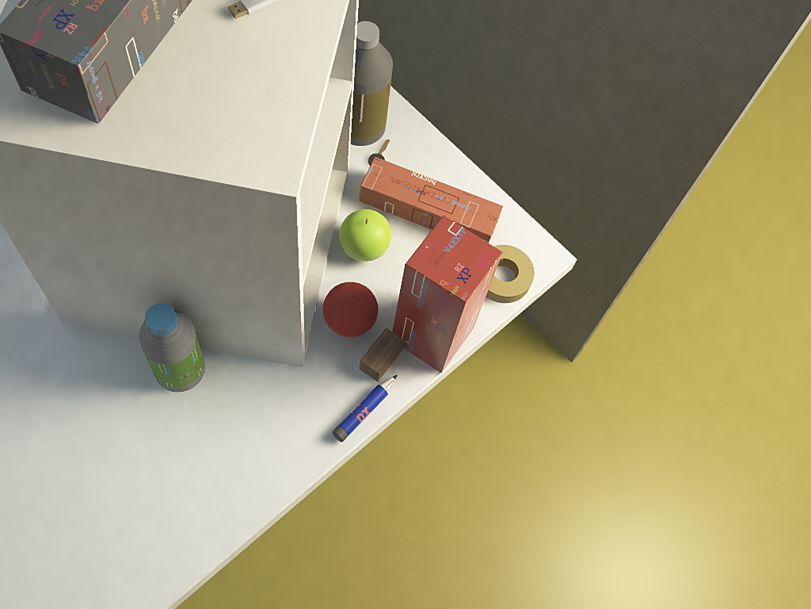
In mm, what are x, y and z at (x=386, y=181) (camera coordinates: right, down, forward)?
(-23, -151, 1111)

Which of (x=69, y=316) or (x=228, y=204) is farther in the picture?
(x=69, y=316)

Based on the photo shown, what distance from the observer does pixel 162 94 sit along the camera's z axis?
74.1 centimetres

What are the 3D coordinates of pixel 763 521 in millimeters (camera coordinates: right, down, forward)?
(720, 436, 1815)

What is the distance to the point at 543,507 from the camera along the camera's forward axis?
178.7 cm

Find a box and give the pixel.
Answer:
[426,199]

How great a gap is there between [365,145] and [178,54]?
439mm

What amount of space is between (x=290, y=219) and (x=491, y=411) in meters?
1.19

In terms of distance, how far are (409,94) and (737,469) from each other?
39.92 inches

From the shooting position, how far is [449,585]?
5.598 ft

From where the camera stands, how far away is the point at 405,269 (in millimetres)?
898

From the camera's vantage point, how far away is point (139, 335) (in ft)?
3.05

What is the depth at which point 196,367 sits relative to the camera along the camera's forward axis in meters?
0.98

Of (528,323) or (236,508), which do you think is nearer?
(236,508)

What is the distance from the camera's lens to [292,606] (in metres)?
1.67

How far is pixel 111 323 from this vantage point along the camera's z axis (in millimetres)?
1013

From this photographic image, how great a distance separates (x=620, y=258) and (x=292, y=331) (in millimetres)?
788

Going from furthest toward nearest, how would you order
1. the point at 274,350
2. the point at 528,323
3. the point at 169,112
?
the point at 528,323, the point at 274,350, the point at 169,112

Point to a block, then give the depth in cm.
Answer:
[382,354], 102.3 cm
